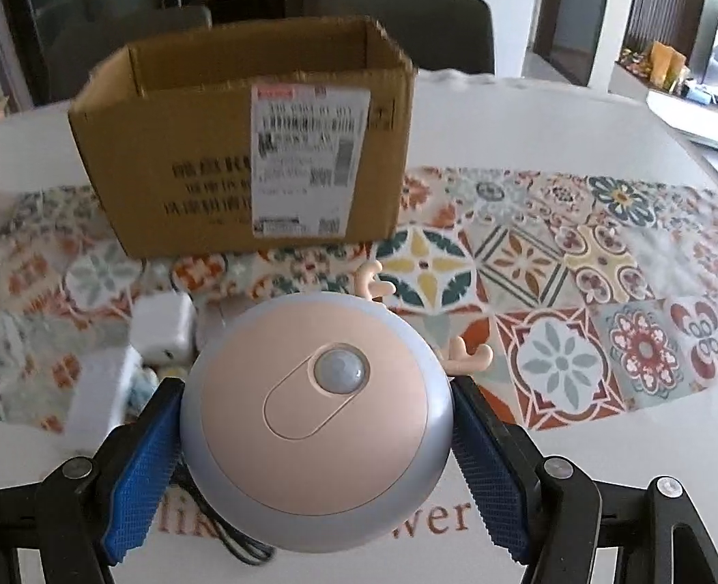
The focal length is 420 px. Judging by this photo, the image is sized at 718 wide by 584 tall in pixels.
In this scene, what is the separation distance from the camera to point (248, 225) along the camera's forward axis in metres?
0.309

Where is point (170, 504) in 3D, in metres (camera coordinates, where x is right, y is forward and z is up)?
(-0.108, 0.208, -0.128)

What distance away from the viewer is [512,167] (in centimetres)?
44.3

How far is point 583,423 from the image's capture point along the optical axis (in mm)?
253

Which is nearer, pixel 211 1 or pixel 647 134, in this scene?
pixel 647 134

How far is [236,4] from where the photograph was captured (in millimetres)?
2551

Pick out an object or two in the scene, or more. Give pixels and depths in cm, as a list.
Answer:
- patterned tile runner (570, 281): 33.5 cm
- pink round night light (314, 418): 8.7 cm

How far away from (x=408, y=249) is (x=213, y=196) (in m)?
0.163

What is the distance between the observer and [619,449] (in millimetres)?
239

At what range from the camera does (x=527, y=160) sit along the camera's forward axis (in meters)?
0.455

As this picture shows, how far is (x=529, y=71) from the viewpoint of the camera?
2719 millimetres

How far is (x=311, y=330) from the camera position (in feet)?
0.324

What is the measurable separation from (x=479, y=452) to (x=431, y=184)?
1.167ft

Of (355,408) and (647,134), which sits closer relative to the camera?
(355,408)

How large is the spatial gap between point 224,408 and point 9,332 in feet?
1.057

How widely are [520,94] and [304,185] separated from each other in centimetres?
48.7

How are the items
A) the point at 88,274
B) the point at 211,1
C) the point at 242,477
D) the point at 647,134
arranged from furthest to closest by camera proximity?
1. the point at 211,1
2. the point at 647,134
3. the point at 88,274
4. the point at 242,477

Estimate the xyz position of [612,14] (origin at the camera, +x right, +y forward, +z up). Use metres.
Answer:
(1.714, 1.920, 1.742)
